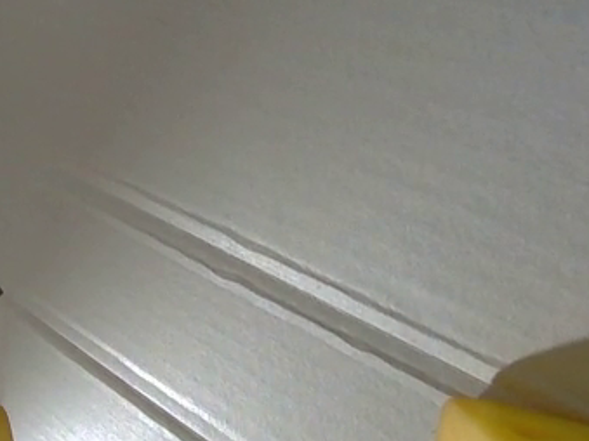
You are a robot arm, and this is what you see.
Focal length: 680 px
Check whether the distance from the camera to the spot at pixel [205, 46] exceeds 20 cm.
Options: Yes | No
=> No
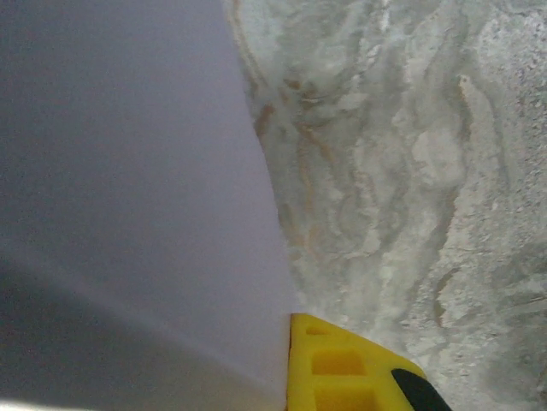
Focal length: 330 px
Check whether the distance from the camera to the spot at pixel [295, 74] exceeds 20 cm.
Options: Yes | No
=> No
